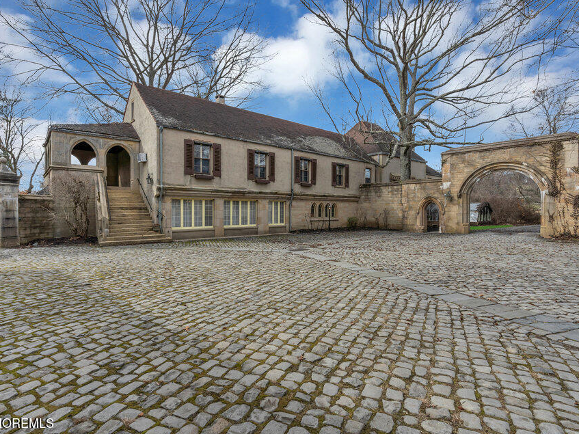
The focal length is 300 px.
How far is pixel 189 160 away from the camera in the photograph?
15133 mm

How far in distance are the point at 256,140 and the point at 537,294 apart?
601 inches

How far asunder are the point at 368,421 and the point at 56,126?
59.3 ft

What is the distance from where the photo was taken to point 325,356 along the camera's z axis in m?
3.07

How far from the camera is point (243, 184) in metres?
17.3

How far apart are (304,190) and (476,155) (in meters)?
10.3

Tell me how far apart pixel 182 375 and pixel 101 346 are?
1.26 meters

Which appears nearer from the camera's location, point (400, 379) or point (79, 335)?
point (400, 379)

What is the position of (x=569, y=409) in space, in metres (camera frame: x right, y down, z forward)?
(2.10, 1.44, 2.24)

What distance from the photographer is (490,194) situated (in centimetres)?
3333

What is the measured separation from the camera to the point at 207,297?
5.11 meters

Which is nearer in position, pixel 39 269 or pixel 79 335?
pixel 79 335

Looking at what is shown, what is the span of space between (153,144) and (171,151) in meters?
1.06

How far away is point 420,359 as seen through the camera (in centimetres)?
302

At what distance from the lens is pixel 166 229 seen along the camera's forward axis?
47.3 ft

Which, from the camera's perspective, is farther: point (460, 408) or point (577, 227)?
point (577, 227)

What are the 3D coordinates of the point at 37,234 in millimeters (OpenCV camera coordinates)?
(-11228, 785, 13331)

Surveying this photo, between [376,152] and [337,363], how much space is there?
25999 millimetres

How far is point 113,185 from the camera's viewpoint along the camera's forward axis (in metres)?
19.5

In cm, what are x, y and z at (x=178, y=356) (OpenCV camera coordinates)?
(-114, 144, 309)

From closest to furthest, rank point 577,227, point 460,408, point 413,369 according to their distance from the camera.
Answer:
point 460,408
point 413,369
point 577,227

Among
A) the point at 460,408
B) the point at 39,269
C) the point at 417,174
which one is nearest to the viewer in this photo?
the point at 460,408

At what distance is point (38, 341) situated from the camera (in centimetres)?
344
